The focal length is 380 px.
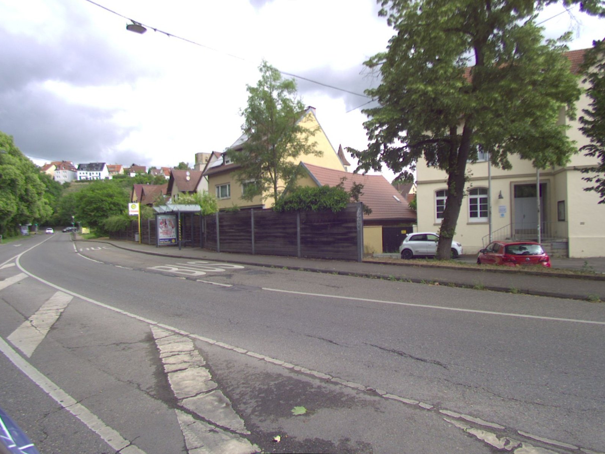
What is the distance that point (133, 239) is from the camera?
3637cm

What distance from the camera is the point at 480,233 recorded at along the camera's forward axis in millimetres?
23723

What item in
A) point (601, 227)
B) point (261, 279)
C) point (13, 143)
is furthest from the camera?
point (13, 143)

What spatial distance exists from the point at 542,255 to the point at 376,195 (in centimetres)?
2167

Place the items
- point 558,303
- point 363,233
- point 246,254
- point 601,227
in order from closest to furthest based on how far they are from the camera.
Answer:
1. point 558,303
2. point 363,233
3. point 246,254
4. point 601,227

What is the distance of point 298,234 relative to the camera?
50.5ft

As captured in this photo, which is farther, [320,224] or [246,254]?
[246,254]

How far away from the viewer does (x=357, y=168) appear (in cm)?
1470

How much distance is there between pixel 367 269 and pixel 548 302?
5048 millimetres

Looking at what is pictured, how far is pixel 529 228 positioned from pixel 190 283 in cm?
2129

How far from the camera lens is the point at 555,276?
30.3ft

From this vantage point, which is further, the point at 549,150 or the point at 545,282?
the point at 549,150

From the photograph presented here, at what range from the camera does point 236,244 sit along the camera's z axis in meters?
18.6

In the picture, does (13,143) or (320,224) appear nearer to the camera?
(320,224)

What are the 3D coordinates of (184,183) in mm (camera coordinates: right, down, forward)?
(-18008, -6452, 56946)

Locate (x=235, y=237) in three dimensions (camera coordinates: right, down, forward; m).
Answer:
(-3.29, 0.48, 18.51)

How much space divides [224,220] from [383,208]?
17.4 meters

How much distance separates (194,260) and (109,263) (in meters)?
4.76

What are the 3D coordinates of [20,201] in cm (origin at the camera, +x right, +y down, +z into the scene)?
(-4394, -388, 5784)

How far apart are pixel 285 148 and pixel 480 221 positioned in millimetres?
14644

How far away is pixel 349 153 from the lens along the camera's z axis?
1534 centimetres

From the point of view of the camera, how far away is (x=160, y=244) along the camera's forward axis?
25.9 m

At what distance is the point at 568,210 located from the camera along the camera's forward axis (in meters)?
20.1
